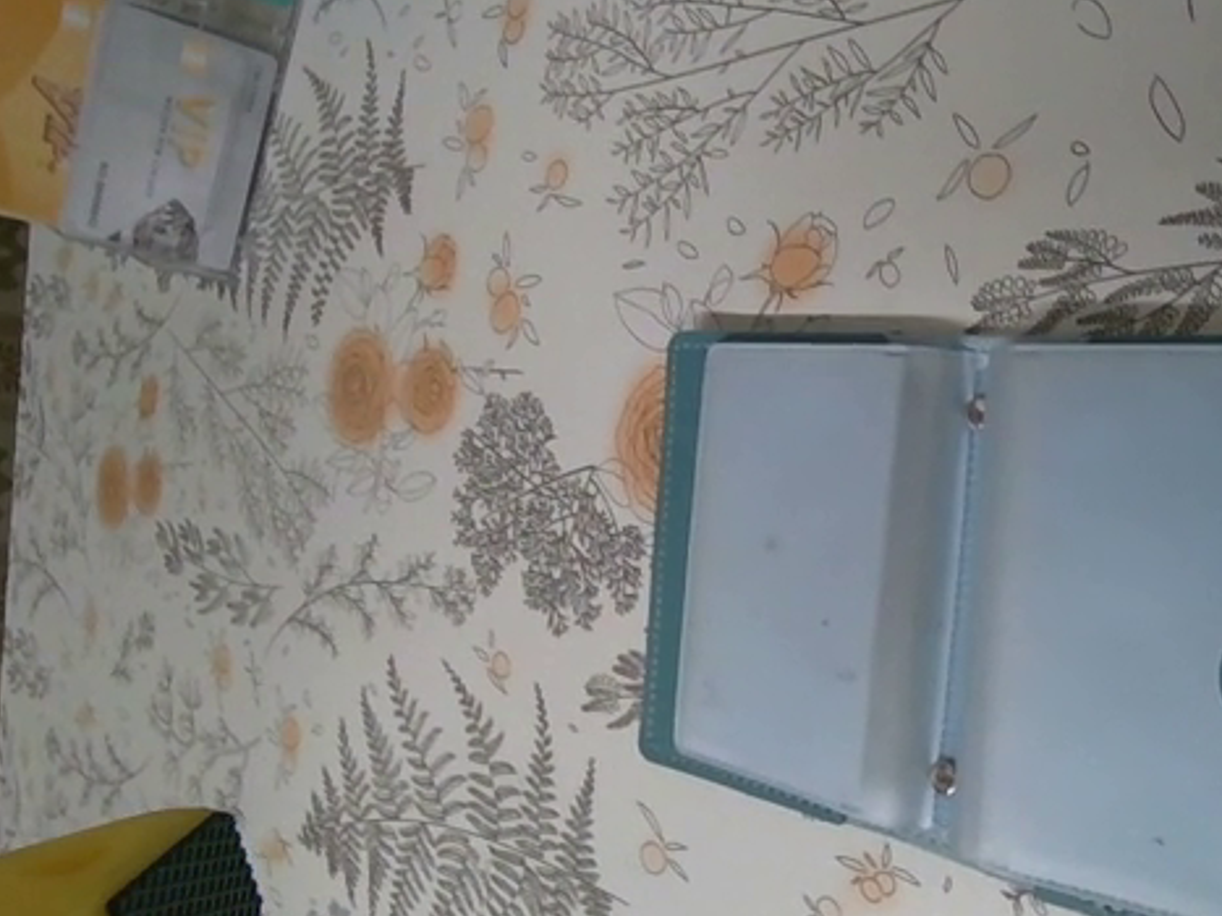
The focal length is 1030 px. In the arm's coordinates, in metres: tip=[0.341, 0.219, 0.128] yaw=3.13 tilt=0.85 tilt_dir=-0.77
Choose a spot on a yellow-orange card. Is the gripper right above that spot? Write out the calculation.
Yellow-orange card: pixel (22, 82)
Going straight down, the gripper lands at: (1138, 713)
Offset right in the image ≈ -0.356 m
Offset up in the image ≈ 0.204 m
Image right, in the arm's axes = (cos(yaw), sin(yaw)) = (cos(3.13), sin(3.13)) = (-1.000, 0.012)
Image up, in the arm's axes = (-sin(yaw), cos(yaw)) = (-0.012, -1.000)
Move = offset right × image right + offset up × image up = -0.356 × (-1.000, 0.012) + 0.204 × (-0.012, -1.000) = (0.354, -0.208) m
Target = tip + move = (0.341, 0.219) + (0.354, -0.208) = (0.695, 0.011) m
Distance to move = √(0.354² + (-0.208)²) = 0.411 m
Lined up (within 0.02 m)? 0.411 ≥ 0.02, so no
